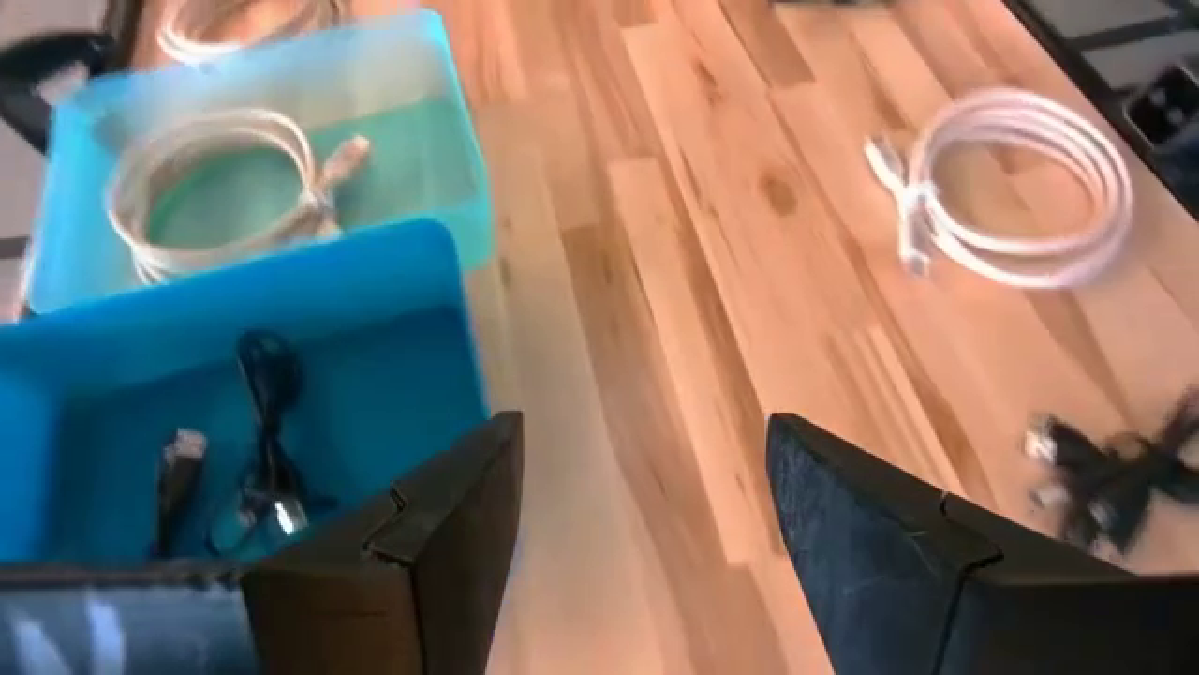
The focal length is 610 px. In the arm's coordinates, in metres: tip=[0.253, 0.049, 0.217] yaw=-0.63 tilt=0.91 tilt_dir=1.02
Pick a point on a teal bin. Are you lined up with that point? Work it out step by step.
Teal bin: at (360, 77)
Spot straight below the gripper: (673, 618)
Error right in the image ≈ -0.207 m
Error up in the image ≈ 0.363 m
Image right, in the arm's axes = (cos(yaw), sin(yaw)) = (cos(-0.63), sin(-0.63)) = (0.808, -0.589)
Image up, in the arm's axes = (-sin(yaw), cos(yaw)) = (0.589, 0.808)
Move = error right × image right + error up × image up = -0.207 × (0.808, -0.589) + 0.363 × (0.589, 0.808) = (0.047, 0.415) m
Goal = tip + move = (0.253, 0.049) + (0.047, 0.415) = (0.300, 0.464) m
Distance to move = √(0.047² + 0.415²) = 0.418 m
Lined up (within 0.02 m)? 0.418 ≥ 0.02, so no
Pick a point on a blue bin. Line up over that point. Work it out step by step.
Blue bin: at (118, 368)
Spot straight below the gripper: (673, 618)
Error right in the image ≈ -0.317 m
Error up in the image ≈ 0.134 m
Image right, in the arm's axes = (cos(yaw), sin(yaw)) = (cos(-0.63), sin(-0.63)) = (0.808, -0.589)
Image up, in the arm's axes = (-sin(yaw), cos(yaw)) = (0.589, 0.808)
Move = error right × image right + error up × image up = -0.317 × (0.808, -0.589) + 0.134 × (0.589, 0.808) = (-0.177, 0.295) m
Goal = tip + move = (0.253, 0.049) + (-0.177, 0.295) = (0.076, 0.344) m
Distance to move = √((-0.177)² + 0.295²) = 0.344 m
Lined up already (within 0.02 m)? 0.344 ≥ 0.02, so no
